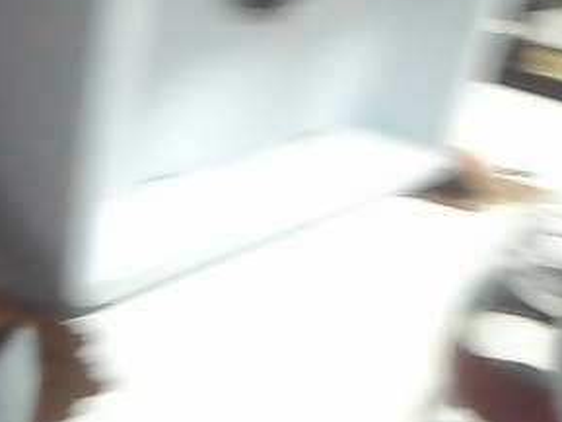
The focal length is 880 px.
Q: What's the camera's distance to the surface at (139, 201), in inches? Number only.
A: 17.6
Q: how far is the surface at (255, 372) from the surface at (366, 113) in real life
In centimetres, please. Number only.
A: 18.6
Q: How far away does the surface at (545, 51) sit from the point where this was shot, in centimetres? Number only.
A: 70.2
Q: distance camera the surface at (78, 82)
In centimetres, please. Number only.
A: 32.7
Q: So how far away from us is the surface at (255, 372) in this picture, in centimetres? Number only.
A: 39.3
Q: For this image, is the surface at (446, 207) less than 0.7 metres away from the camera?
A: yes
